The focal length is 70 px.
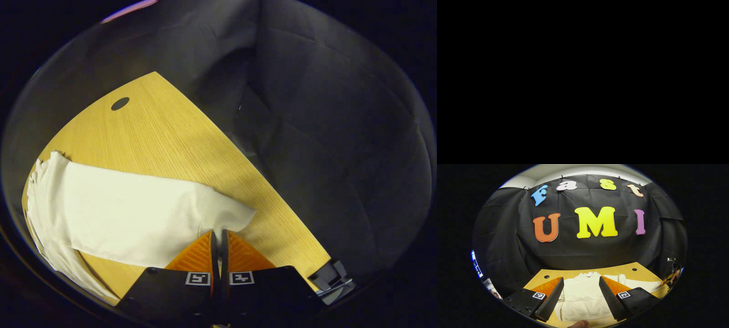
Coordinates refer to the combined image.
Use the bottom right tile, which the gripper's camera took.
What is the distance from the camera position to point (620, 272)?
0.543 meters

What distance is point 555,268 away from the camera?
70.5 cm

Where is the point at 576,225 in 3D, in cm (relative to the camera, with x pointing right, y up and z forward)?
(-4.8, 21.4, 58.0)

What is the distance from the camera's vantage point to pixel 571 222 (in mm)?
579

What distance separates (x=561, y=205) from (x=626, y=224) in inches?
24.63

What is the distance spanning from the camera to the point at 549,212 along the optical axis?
22.61 inches

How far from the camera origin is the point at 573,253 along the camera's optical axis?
63.3cm

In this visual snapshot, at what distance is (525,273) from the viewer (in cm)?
65.8

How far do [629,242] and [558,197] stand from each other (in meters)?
0.851

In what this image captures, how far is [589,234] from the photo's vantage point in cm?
58.4

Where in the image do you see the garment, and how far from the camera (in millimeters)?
(583, 298), 319 millimeters

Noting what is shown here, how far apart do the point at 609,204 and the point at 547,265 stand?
3.038 ft

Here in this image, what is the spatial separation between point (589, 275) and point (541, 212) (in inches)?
32.25

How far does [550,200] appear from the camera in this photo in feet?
1.785

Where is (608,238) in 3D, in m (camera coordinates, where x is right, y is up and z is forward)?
(0.214, 0.093, 0.577)
